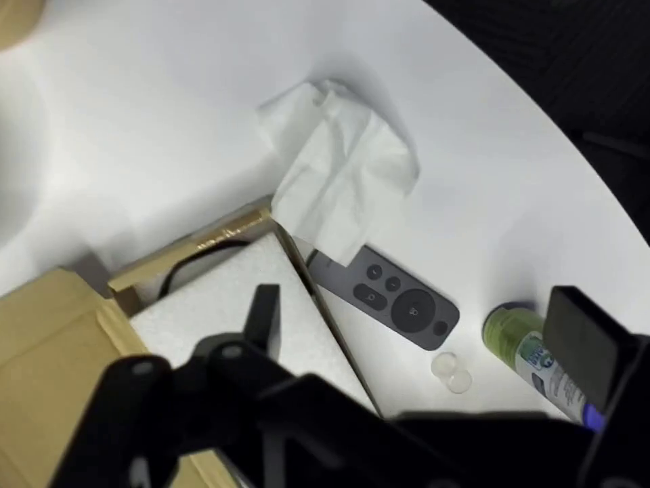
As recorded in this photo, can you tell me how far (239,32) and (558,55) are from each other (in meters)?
1.088

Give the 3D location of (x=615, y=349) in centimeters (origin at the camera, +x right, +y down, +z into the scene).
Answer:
(7.3, 2.6, 12.5)

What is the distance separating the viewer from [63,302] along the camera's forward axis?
311 millimetres

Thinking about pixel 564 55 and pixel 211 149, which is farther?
pixel 564 55

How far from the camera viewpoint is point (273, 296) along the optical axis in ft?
0.477

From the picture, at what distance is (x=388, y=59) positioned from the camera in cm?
37.8

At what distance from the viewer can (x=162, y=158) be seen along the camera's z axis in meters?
0.360

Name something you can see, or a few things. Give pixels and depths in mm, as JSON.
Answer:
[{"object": "table", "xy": [151, 101], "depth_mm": 351}]

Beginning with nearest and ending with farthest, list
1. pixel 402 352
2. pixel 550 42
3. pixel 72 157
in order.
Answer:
pixel 72 157 < pixel 402 352 < pixel 550 42

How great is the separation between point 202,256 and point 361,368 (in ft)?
0.561

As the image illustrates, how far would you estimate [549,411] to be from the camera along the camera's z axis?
0.472 metres

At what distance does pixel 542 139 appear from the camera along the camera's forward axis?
41.4 cm

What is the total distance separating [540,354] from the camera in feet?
1.228

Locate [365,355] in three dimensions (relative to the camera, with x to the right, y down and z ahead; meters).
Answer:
(0.035, 0.095, 0.422)

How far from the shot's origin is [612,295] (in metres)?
0.458

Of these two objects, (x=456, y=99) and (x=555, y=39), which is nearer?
(x=456, y=99)

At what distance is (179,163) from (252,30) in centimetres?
10.9

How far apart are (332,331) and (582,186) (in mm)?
248
